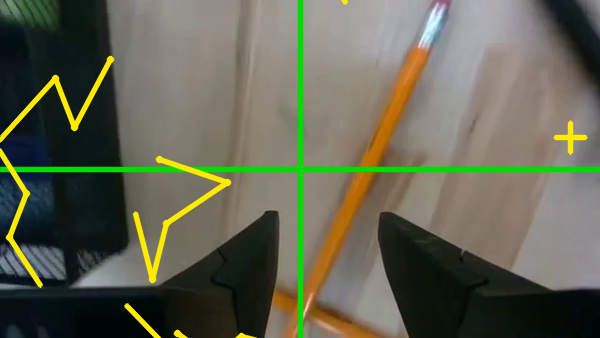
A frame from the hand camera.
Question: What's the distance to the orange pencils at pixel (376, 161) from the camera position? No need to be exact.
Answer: 138 mm

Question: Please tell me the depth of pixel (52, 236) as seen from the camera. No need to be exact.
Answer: 156 mm

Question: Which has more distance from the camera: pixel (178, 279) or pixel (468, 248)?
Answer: Pixel (468, 248)

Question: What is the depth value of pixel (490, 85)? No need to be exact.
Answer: 131 mm

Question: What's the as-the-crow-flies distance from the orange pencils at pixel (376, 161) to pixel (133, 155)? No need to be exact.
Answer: 119 mm

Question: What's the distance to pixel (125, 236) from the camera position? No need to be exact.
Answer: 160 mm

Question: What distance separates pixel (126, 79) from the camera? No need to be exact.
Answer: 143 mm

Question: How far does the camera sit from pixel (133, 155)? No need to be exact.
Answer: 151 mm

